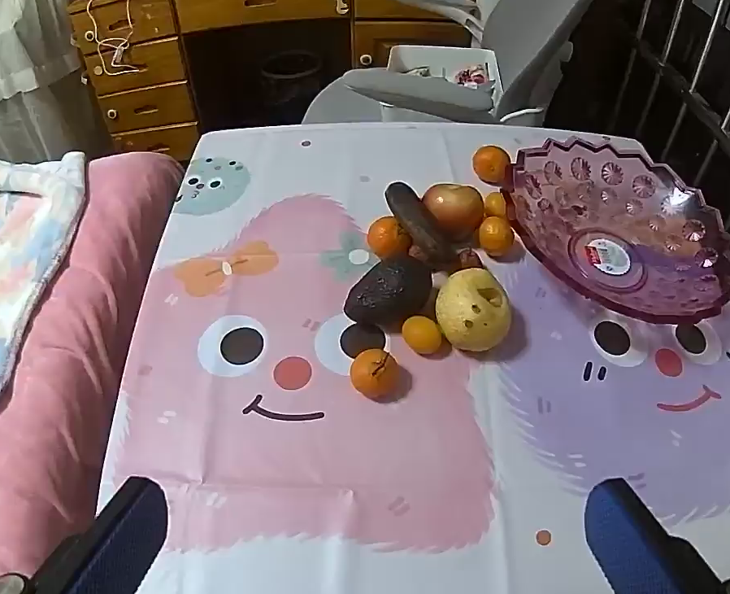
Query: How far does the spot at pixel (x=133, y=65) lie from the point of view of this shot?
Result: Depth: 129.6 centimetres.
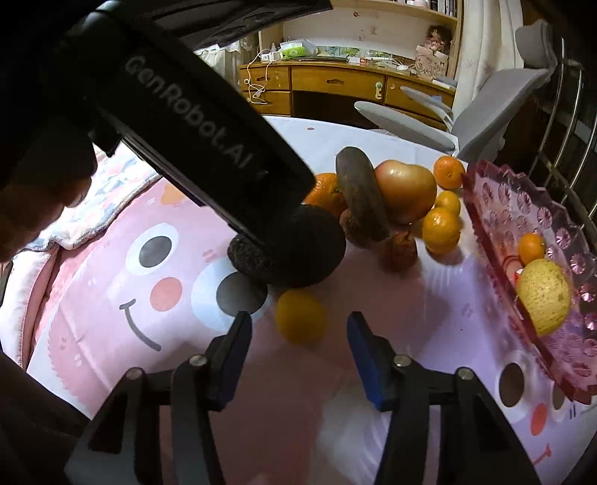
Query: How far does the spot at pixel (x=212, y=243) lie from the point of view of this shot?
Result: Depth: 20.4 centimetres.
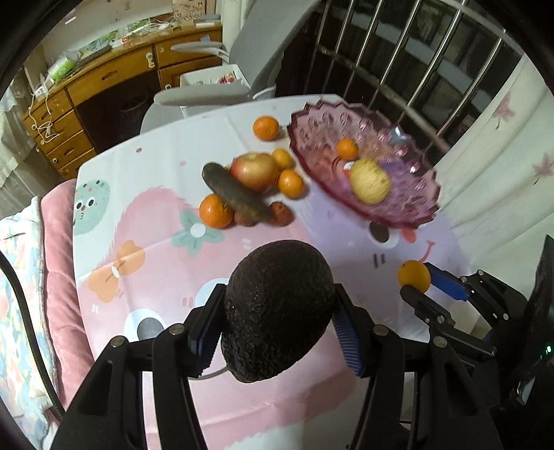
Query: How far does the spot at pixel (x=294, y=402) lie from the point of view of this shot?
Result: Depth: 20.1 centimetres.
